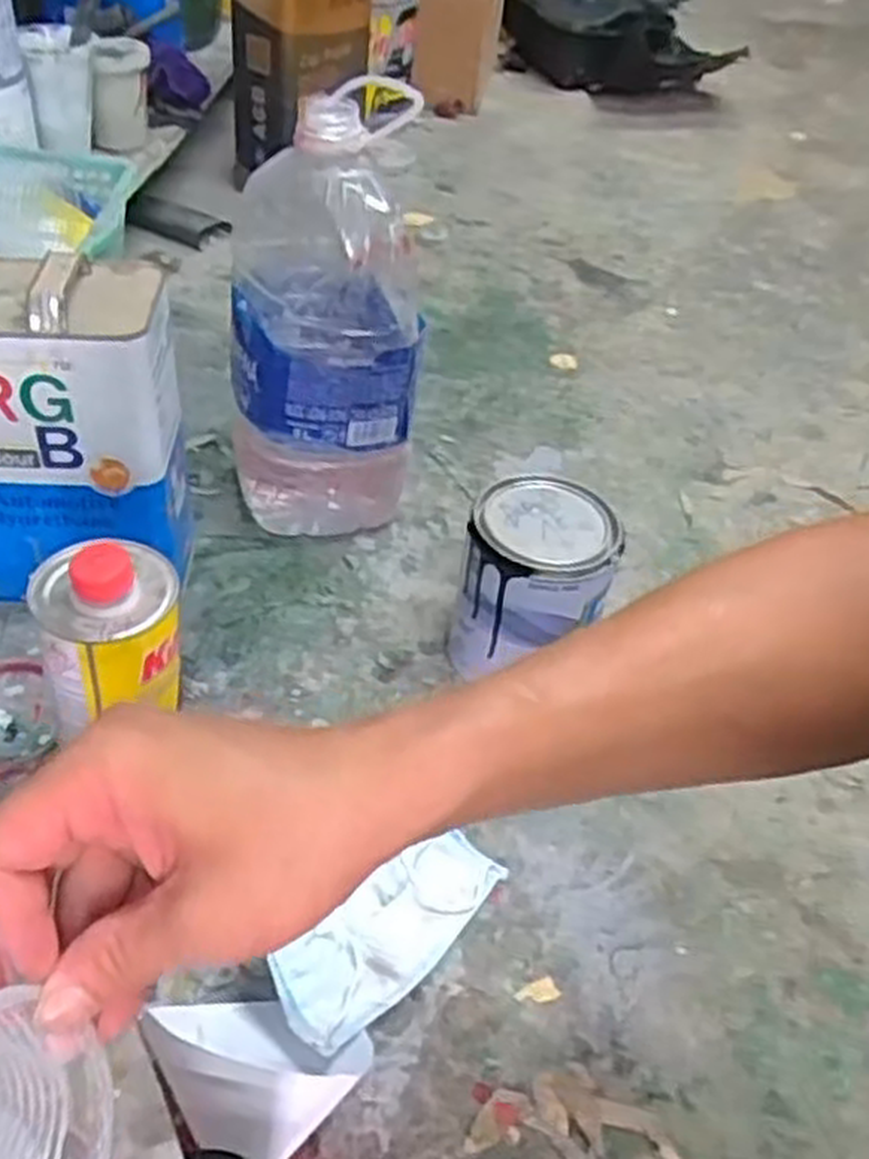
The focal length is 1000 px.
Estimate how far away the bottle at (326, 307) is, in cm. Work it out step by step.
Edges: (326, 92), (326, 538)
Actual span ≈ 35.2 cm
Span in the image = 538 - 92 = 446 px
Distance from the camera = focal length · actual span / span in the image = 1000 · 35.2 / 446 = 78.9 cm
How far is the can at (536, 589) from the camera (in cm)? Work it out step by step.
Edges: (513, 476), (513, 661)
Actual span ≈ 13.4 cm
Span in the image = 661 - 476 = 185 px
Distance from the camera = focal length · actual span / span in the image = 1000 · 13.4 / 185 = 72.4 cm
